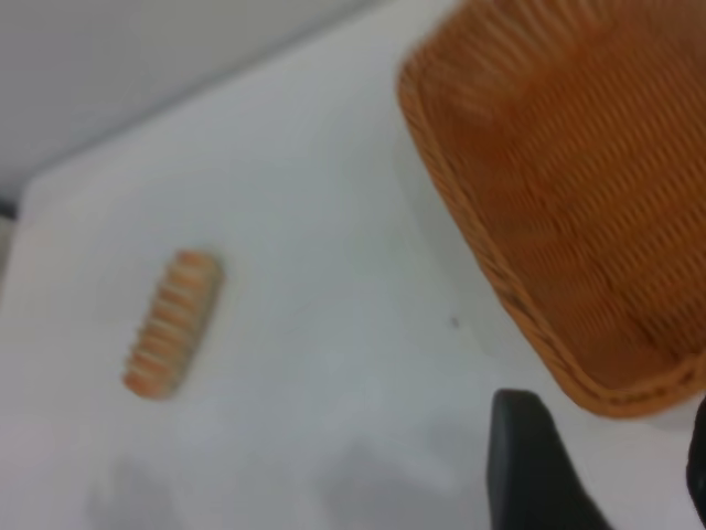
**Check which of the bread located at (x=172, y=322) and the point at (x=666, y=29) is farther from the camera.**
The bread located at (x=172, y=322).

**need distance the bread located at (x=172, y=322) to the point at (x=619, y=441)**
Approximately 37.4 centimeters.

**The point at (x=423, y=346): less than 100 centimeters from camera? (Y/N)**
Y.

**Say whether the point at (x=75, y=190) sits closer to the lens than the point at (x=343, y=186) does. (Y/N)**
N.

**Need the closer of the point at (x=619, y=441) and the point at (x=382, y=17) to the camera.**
The point at (x=619, y=441).

